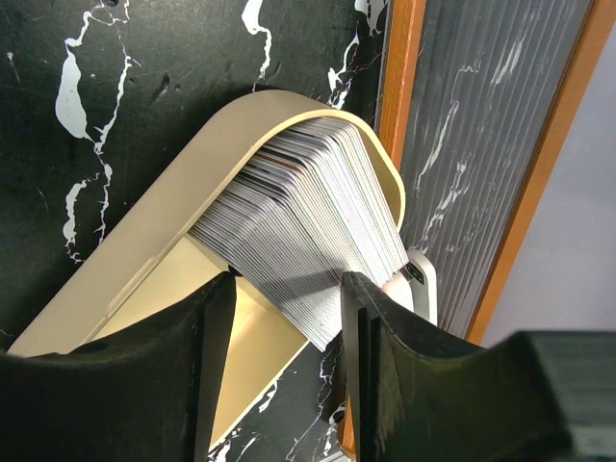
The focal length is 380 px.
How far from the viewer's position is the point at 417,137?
225 mm

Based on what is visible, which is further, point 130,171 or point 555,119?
point 555,119

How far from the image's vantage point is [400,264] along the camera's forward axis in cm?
17.5

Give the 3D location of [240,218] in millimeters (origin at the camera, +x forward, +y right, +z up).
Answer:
(117, -21, 5)

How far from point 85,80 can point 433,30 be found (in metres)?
0.161

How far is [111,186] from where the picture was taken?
143mm

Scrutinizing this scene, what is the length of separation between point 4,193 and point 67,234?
0.024 meters

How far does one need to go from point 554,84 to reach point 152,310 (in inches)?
11.59

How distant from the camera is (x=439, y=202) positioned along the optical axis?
0.274 meters

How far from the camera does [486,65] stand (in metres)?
0.225

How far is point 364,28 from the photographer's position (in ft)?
0.553

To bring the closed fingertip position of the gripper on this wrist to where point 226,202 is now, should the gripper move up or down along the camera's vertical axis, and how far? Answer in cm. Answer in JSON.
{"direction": "up", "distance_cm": 2.7}

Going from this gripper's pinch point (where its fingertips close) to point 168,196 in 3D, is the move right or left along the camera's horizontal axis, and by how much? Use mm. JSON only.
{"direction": "left", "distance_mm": 40}

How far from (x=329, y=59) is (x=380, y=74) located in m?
0.033

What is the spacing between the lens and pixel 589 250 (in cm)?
34.1

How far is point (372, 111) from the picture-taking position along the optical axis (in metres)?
0.195

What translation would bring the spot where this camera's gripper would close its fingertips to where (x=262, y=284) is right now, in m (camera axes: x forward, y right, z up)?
(-0.019, -0.008, 0.000)

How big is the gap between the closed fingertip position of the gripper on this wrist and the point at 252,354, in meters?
0.074

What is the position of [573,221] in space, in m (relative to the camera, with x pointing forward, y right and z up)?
(0.349, 0.246, 0.012)

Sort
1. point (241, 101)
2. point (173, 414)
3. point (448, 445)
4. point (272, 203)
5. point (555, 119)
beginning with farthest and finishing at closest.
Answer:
point (555, 119)
point (241, 101)
point (272, 203)
point (173, 414)
point (448, 445)

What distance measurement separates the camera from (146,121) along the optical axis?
0.453ft

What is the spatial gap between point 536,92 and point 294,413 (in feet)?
1.007

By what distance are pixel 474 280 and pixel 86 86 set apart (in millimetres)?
350

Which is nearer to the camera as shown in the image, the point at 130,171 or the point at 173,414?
the point at 173,414

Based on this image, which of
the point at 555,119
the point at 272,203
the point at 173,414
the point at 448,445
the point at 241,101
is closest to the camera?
the point at 448,445

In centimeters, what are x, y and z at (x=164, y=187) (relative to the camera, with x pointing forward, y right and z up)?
(13.4, -5.1, 1.7)
